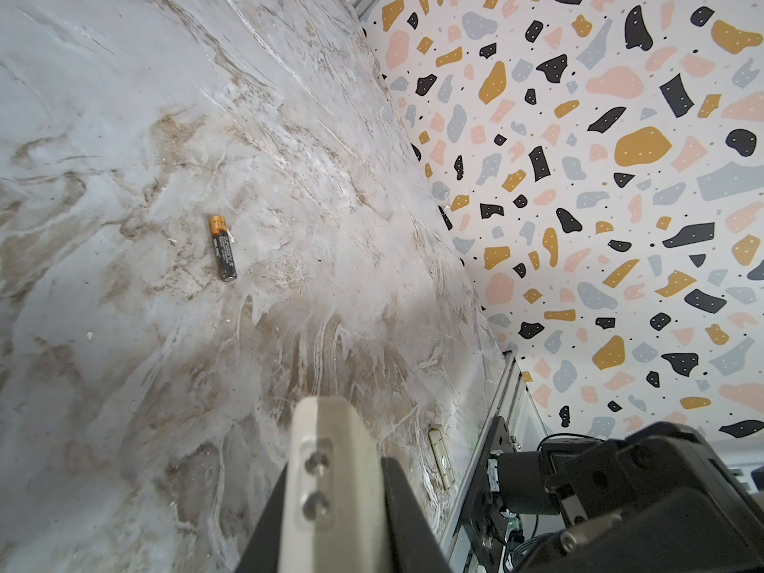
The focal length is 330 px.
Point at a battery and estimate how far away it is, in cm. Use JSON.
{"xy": [220, 233], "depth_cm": 22.8}
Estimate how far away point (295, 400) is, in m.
0.241
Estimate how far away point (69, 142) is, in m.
0.184
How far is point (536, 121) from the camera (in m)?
0.583
